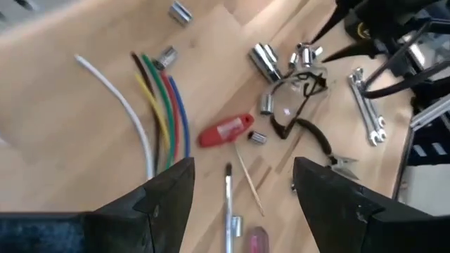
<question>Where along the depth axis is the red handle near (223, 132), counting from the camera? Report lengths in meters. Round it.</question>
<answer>0.26 meters</answer>
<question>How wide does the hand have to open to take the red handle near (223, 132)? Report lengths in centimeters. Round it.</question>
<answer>3 centimeters</answer>
